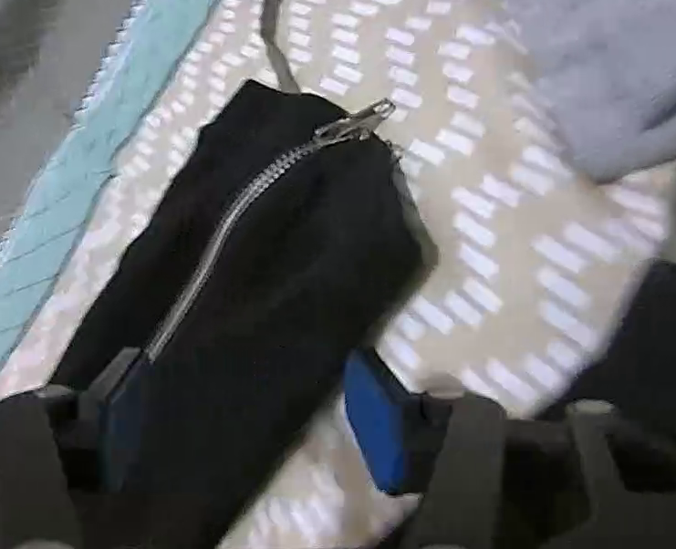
which one is more distant the silver zipper at 258,192 or the point at 34,59
(A) the silver zipper at 258,192
(B) the point at 34,59
-> (B) the point at 34,59
Compare the point at 82,10 with the point at 156,276: which one is closer to the camera?
(A) the point at 82,10
(B) the point at 156,276
-> (B) the point at 156,276
Compared with the point at 261,496, is the point at 93,175 farther from the camera?
(A) Yes
(B) No
-> (A) Yes
Depth reading at the point at 80,119?
(A) 32.4 cm
(B) 50.7 cm
(C) 79.4 cm
-> (A) 32.4 cm
How much is the distance from the silver zipper at 258,192 to the point at 156,276?
(A) 48.2 cm
(B) 10.7 cm
(C) 5.0 cm
(D) 22.7 cm
-> (C) 5.0 cm
Determine the distance from the point at 80,119 to the point at 261,496.
(A) 12.5 cm
(B) 23.7 cm
(C) 3.5 cm
(D) 6.6 cm
-> (B) 23.7 cm
